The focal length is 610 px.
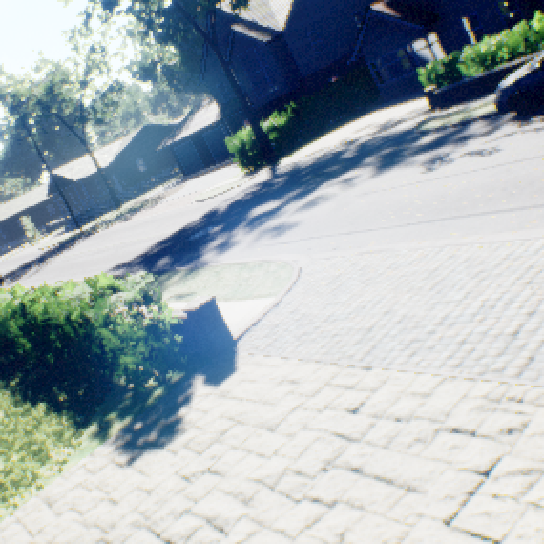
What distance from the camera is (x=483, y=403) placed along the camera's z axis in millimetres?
6380

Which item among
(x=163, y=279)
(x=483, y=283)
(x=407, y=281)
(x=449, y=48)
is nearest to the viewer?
(x=483, y=283)

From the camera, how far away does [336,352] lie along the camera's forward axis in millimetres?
8733

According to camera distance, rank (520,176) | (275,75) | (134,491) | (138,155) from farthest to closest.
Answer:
(138,155) → (275,75) → (520,176) → (134,491)

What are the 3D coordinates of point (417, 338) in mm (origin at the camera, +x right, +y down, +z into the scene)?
(1751, 781, 8082)

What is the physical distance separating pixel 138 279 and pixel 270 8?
124 ft

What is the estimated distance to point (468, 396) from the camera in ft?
21.6

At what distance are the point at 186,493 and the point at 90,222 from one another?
56.8 m

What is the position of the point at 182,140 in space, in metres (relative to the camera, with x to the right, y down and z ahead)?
(-8.48, -12.40, 55.22)

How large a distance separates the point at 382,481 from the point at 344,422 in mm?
1187

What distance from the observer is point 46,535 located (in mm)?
7543

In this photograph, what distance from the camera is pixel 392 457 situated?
245 inches

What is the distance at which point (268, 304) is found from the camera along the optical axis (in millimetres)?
11568

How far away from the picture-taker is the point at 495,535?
492 cm

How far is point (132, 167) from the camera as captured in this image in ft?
222

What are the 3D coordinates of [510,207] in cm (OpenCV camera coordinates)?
(397, -117, 1095)

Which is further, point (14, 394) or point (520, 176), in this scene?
point (14, 394)

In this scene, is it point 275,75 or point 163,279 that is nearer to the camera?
point 163,279

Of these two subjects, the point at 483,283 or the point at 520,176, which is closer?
the point at 483,283

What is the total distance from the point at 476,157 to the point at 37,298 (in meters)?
11.1

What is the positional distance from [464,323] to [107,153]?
65996 mm

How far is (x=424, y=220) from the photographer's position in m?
12.4

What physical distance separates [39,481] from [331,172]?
15.9m
